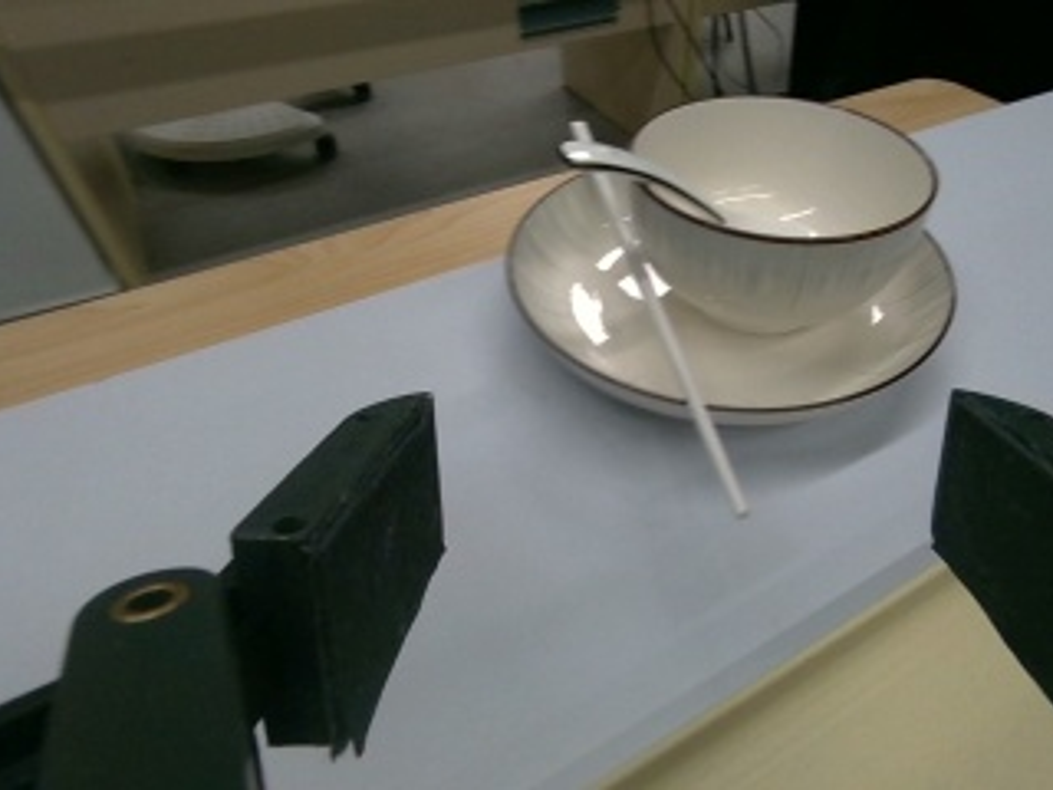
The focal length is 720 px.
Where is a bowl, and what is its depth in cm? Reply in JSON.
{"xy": [817, 179], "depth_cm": 30.2}
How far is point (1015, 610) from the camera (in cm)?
8.3
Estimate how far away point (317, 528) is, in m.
0.065
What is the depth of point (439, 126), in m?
1.799
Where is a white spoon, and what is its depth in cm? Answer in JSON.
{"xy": [590, 156], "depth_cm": 23.2}
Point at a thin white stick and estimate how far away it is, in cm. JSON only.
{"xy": [663, 320], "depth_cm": 24.9}
